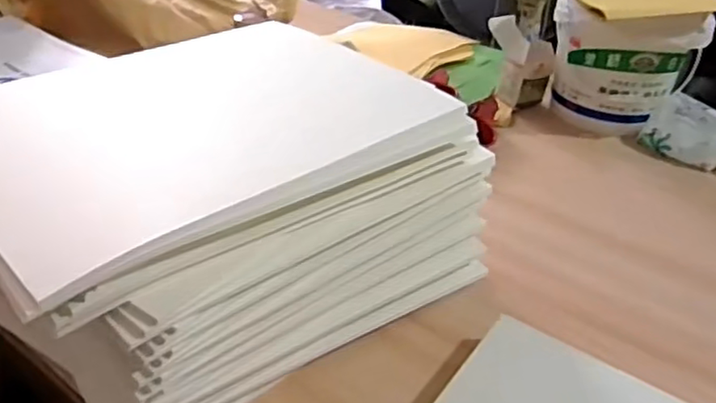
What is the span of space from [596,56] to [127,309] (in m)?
0.956

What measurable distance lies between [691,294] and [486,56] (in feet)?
2.450

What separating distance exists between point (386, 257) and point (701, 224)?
2.036 ft

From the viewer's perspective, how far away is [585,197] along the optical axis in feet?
3.820

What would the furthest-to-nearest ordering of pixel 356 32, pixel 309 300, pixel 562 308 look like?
pixel 356 32 → pixel 562 308 → pixel 309 300

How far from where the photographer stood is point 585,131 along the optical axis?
4.167ft

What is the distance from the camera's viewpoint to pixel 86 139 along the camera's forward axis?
78.2 cm

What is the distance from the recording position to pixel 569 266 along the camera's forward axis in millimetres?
1017

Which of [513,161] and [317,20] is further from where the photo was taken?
[317,20]

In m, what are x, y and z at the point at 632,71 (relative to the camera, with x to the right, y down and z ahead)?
(0.495, -0.235, 1.189)

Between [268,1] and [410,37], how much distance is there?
351mm

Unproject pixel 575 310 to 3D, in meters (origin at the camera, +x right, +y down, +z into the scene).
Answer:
(0.310, 0.156, 0.941)

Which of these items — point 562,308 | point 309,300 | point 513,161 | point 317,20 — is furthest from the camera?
point 317,20

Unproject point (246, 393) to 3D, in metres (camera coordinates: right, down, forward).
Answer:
(-0.118, 0.204, 0.688)

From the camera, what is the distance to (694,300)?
3.149ft

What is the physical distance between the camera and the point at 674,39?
114.5 centimetres

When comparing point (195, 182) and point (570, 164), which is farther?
point (570, 164)

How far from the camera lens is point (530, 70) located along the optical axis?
128.4 centimetres

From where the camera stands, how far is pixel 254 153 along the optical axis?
83.2cm

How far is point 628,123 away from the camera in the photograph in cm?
123.6

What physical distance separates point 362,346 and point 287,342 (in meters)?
0.115

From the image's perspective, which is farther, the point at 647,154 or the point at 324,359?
the point at 647,154

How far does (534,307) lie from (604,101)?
48.5 centimetres
